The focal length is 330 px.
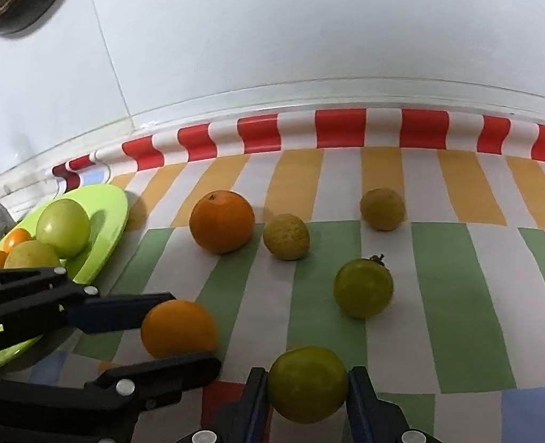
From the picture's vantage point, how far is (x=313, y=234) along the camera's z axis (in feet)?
0.68

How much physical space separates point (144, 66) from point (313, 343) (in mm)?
312

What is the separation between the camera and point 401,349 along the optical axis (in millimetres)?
132

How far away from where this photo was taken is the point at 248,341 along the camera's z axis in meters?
0.15

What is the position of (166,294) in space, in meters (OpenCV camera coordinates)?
(-0.056, 0.036, 0.164)

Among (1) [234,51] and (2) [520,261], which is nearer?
(2) [520,261]

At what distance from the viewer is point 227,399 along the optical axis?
0.13 m

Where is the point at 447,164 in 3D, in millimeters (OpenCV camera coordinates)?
(144, -54, 247)

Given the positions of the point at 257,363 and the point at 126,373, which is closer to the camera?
the point at 126,373

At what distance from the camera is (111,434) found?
0.08 metres

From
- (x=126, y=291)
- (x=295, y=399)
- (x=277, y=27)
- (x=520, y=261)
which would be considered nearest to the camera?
(x=295, y=399)

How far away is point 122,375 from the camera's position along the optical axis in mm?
102

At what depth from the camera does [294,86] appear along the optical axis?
0.29 m

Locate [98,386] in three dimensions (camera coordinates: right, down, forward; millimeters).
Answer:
(-66, 56, 97)

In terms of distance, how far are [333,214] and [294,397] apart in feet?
0.47

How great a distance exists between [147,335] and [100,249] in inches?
4.46

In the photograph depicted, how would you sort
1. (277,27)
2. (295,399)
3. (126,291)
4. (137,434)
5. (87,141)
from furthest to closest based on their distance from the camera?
(87,141) → (277,27) → (126,291) → (137,434) → (295,399)

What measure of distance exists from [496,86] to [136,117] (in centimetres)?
36.7

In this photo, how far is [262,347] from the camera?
0.15 m

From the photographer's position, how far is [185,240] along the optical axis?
23.0 centimetres

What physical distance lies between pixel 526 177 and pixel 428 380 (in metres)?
0.21

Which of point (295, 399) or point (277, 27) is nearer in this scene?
point (295, 399)

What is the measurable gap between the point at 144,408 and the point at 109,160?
0.32 meters
